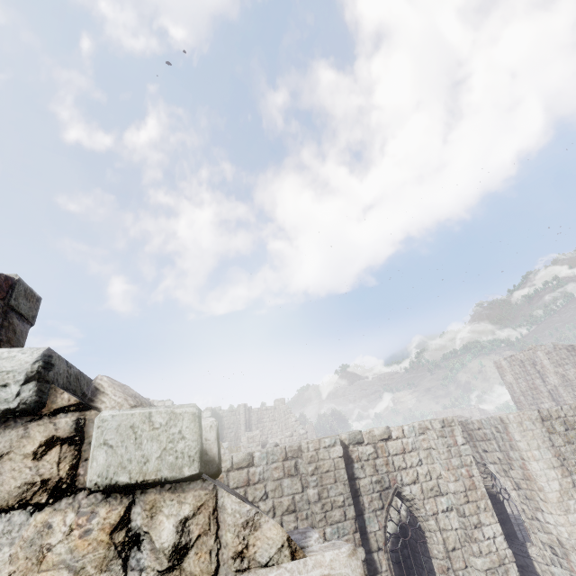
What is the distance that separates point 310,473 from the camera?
9289 mm

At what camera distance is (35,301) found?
2.76m

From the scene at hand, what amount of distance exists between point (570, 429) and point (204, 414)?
26.0 meters

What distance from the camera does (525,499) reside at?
11336 millimetres

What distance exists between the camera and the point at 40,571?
49.0 inches

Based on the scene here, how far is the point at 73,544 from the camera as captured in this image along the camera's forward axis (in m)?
1.31

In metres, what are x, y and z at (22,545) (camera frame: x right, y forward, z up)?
(-1.17, 1.27, -1.14)

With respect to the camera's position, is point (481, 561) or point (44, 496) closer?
point (44, 496)

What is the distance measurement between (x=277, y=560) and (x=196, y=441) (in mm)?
697

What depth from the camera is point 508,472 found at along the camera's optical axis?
12422 mm

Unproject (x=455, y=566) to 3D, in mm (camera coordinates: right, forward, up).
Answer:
(5309, 9109, -8810)

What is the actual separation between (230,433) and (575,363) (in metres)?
36.9

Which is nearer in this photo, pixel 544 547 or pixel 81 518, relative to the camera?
pixel 81 518

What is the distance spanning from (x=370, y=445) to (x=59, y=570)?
11.0 metres

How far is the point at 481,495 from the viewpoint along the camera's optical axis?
10000 mm

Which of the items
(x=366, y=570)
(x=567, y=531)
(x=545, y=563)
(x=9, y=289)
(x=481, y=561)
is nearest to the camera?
(x=9, y=289)

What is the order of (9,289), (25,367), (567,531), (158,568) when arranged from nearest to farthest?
(158,568), (25,367), (9,289), (567,531)

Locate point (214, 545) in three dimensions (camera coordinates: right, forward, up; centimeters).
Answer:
(-36, 141, -126)

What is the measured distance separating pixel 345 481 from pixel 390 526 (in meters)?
6.75

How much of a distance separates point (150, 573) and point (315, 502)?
9.41m

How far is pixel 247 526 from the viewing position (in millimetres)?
1472

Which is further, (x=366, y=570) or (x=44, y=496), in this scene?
(x=366, y=570)

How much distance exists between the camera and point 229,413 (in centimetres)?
3675
